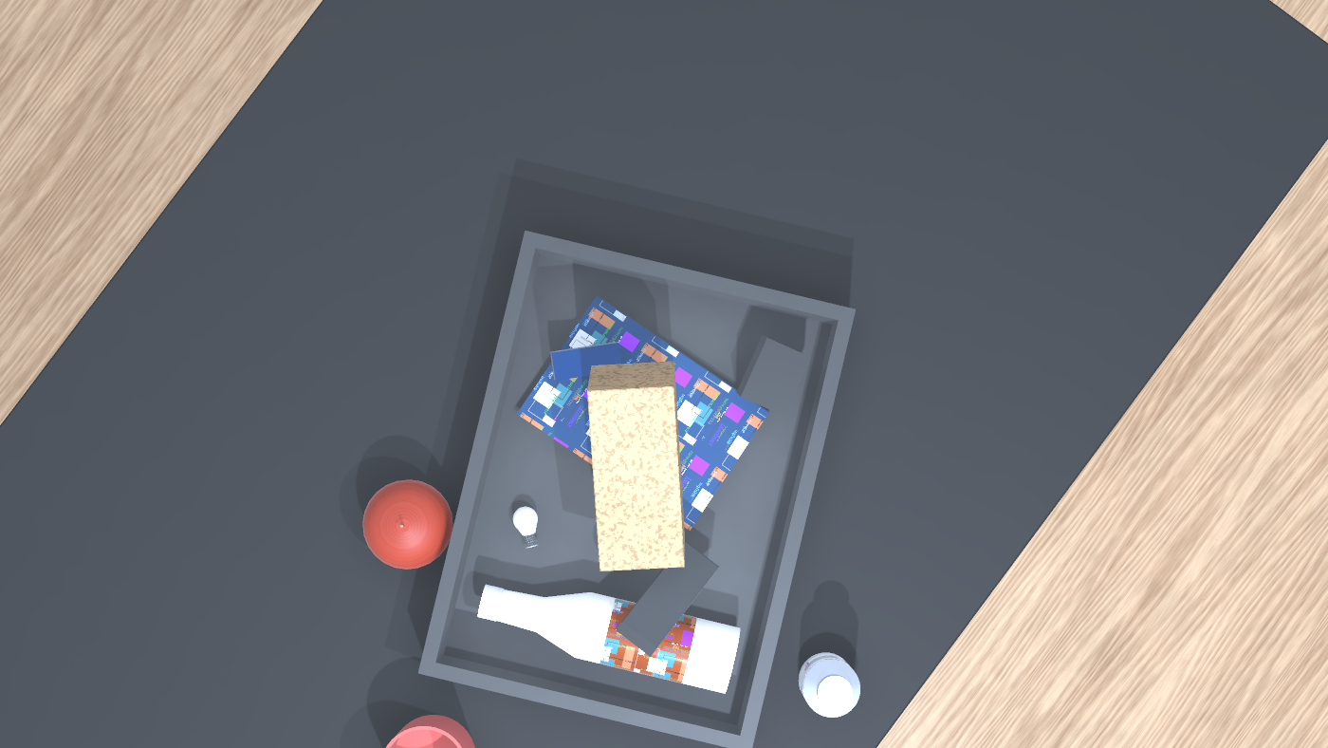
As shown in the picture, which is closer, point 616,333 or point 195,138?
point 616,333

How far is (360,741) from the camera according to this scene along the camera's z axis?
2.007m

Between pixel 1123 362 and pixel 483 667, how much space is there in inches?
25.39

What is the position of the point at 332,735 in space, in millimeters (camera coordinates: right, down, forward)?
(-301, 328, 2008)

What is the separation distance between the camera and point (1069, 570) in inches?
106.91

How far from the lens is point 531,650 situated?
2007 millimetres

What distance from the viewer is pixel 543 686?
76.61 inches

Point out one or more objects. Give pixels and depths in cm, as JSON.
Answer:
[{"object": "box", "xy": [636, 466], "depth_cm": 186.1}, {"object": "block", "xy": [666, 601], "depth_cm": 193.0}]

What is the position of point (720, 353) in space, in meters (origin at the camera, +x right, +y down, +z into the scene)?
(0.052, -0.019, 2.016)

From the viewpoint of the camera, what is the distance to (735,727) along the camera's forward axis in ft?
6.511

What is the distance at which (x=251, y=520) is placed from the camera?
2.014 m

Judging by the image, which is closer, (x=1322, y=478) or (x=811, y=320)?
(x=811, y=320)

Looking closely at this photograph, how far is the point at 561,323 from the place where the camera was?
6.618 feet

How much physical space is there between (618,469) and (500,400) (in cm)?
15.6

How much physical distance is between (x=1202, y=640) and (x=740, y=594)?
92.8cm

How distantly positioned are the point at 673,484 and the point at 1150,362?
475 mm

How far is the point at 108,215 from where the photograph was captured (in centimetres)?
273.0
